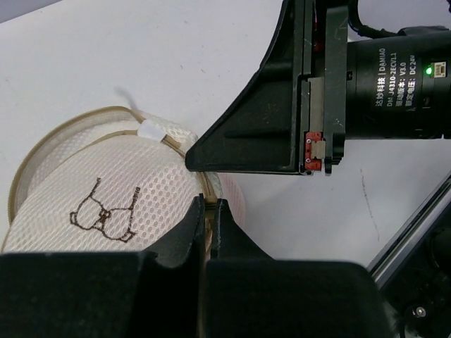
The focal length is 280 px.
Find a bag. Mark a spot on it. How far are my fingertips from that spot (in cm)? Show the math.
Where the fingertips would meet: pixel (213, 203), depth ≈ 14.9 cm
Bag: pixel (106, 184), depth ≈ 19.6 cm
Forward = object depth - fingertip depth = 19.6 - 14.9 = 4.7 cm
Right of the fingertips ≈ -7.9 cm
Down from the fingertips ≈ -0.8 cm
Distance = sqrt(forward^2 + right^2 + down^2) = sqrt(4.7^2 + (-7.9)^2 + (-0.8)^2) = 9.2 cm
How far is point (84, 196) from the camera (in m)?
0.195
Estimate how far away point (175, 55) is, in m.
0.478
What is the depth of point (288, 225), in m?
0.342
